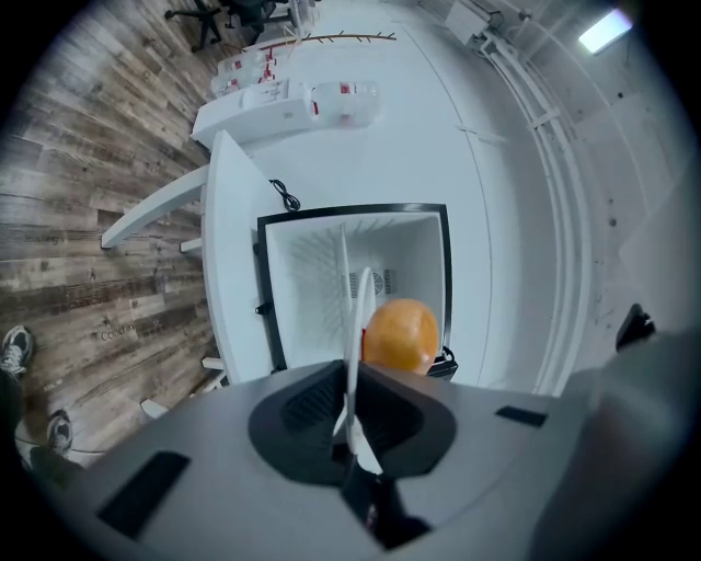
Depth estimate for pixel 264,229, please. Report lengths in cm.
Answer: 34.8 cm, roughly.
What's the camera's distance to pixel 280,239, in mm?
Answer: Estimated at 400 mm.
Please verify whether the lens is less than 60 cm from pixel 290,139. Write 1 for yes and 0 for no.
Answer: 0
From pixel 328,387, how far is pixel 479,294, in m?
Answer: 1.441 m or so.
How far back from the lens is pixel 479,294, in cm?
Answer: Maybe 109.3 cm.
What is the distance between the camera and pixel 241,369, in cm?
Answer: Estimated at 26.4 cm.
